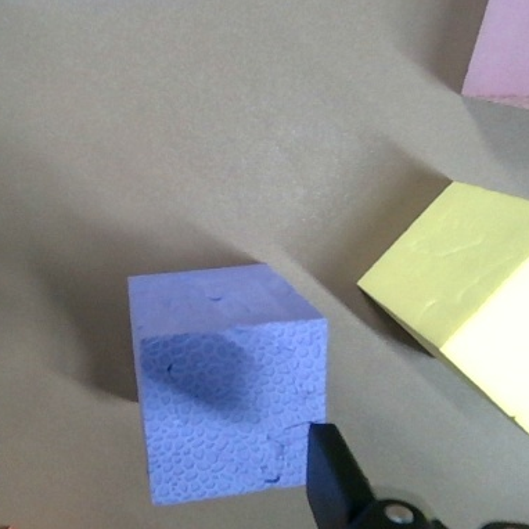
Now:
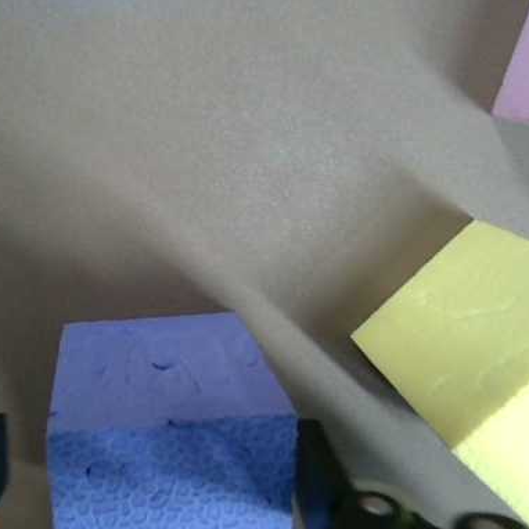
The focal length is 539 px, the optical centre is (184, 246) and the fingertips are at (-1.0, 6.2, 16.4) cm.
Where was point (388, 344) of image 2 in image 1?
[388, 283]
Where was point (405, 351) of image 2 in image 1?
[401, 286]
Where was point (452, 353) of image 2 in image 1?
[438, 282]
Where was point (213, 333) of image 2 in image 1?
[252, 276]
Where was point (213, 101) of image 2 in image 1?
[238, 94]
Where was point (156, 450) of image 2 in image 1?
[221, 350]
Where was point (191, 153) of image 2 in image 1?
[222, 135]
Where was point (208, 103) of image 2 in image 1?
[233, 95]
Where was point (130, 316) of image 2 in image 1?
[182, 270]
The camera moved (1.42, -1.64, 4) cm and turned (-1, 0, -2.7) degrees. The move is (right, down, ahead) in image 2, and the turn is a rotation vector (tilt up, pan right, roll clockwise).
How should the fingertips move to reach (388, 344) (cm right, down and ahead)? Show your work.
Same point in image 1: (388, 283)
Lens distortion: small
Without the rotation = (388, 283) rotated by (1, 0, 2.7) degrees = (386, 283)
Shift in y = 283 − 344 = -61 px
Pixels from centre = 283 − 246 = 37 px
Depth = (focal length × move down − pixels from centre × move ahead) ÷ shift = (539 × (-1.64) − 37 × 4) ÷ (-61) = (-883.96 − 148) ÷ (-61) = -1031.96 ÷ (-61) = 16.9 cm
Right of the camera = (x − centre x) × depth ÷ focal length = (388 − 184) × 16.9 ÷ 539 = 6.4 cm
Down from the camera = (y − centre y) × depth ÷ focal length = (344 − 246) × 16.9 ÷ 539 = 3.1 cm
Offset = (right, down, depth) − fingertips = (6.4, 3.1, 16.9) − (-1.0, 6.2, 16.4) = (7.4, -3.1, 0.5) cm
Between the fingers? no
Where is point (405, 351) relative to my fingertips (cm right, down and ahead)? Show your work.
Same point in image 1: (401, 286)
Lens distortion: small
Without the rotation = (401, 286) rotated by (1, 0, 2.7) degrees = (399, 287)
Shift in y = 287 − 351 = -64 px
Pixels from centre = 287 − 246 = 41 px
Depth = (focal length × move down − pixels from centre × move ahead) ÷ shift = (539 × (-1.64) − 41 × 4) ÷ (-64) = (-883.96 − 164) ÷ (-64) = -1047.96 ÷ (-64) = 16.4 cm
Right of the camera = (x − centre x) × depth ÷ focal length = (405 − 184) × 16.4 ÷ 539 = 6.7 cm
Down from the camera = (y − centre y) × depth ÷ focal length = (351 − 246) × 16.4 ÷ 539 = 3.2 cm
Offset = (right, down, depth) − fingertips = (6.7, 3.2, 16.4) − (-1.0, 6.2, 16.4) = (7.7, -3.0, 0.0) cm
Between the fingers? no
